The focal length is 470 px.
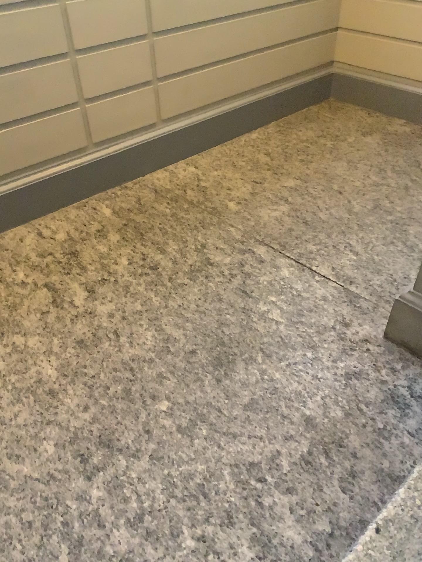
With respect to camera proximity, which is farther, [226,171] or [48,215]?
[226,171]

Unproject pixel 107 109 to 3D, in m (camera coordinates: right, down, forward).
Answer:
(-0.71, -1.14, 3.23)

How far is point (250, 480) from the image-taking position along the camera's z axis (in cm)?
172

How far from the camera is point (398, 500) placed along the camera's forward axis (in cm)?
150

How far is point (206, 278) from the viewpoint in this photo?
2.65 m

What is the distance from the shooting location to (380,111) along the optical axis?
14.6 ft

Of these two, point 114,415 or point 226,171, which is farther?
point 226,171

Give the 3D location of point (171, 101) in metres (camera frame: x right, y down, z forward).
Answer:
(-0.30, -1.33, 3.57)

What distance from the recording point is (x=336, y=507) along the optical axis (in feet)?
5.38

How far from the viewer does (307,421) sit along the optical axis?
6.26ft

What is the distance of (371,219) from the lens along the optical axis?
3.07 metres

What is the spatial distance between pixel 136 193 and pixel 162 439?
2.03 meters

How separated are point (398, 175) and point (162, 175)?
5.88 ft

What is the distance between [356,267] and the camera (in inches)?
106

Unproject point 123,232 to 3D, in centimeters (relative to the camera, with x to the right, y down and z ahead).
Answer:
(-56, -27, 303)

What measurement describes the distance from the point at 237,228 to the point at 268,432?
1.50 m

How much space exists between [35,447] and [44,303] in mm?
882

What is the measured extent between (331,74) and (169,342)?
3.65 metres

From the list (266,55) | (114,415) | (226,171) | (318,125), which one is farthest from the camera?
(318,125)

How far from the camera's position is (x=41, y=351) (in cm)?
225

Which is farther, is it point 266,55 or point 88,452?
point 266,55

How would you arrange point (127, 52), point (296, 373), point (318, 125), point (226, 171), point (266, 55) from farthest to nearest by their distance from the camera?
point (318, 125) → point (266, 55) → point (226, 171) → point (127, 52) → point (296, 373)

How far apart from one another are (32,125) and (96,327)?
142 cm
